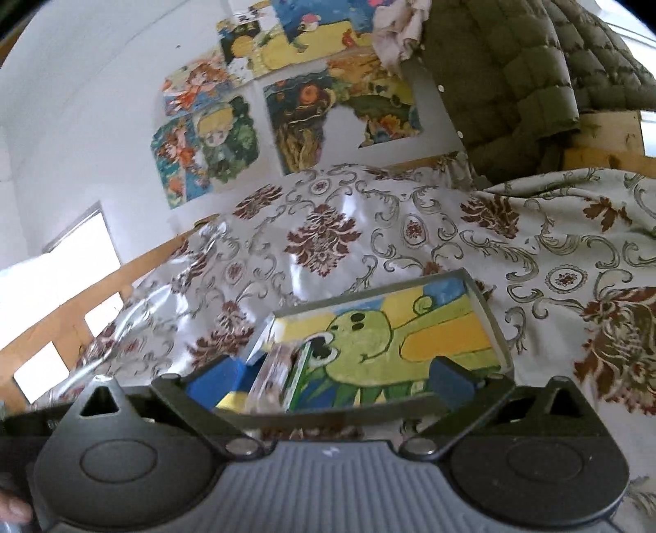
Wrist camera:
distant one of pixel (196, 150), pixel (145, 285)	Pixel (196, 150).
pixel (124, 248) camera depth	130.9cm.
pixel (257, 253) z-depth	65.5cm.
pixel (502, 72) range from camera	46.2cm.
pixel (137, 151) depth	108.9cm.
pixel (417, 255) z distance from camera	54.1cm.
